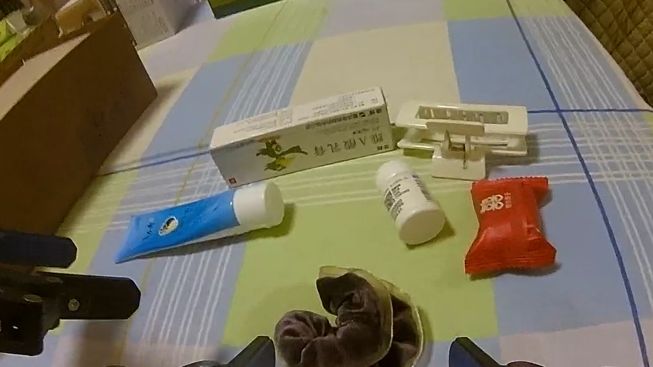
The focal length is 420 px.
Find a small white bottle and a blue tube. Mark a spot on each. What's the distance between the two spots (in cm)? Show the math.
Small white bottle: at (411, 208), depth ≈ 21.0 cm
Blue tube: at (202, 222), depth ≈ 24.9 cm
Gap across the image ≈ 12.6 cm
Depth gap = 24.9 - 21.0 = 3.9 cm
Straight-line distance = √(gap across the image² + depth gap²) = √(12.6² + 3.9²) = 13.2 cm
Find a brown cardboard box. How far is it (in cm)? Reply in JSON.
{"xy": [46, 139], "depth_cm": 28.3}
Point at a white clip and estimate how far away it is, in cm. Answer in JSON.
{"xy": [461, 133], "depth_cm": 23.6}
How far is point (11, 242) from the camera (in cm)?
16.7
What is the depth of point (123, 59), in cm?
35.1
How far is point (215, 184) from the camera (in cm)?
29.6
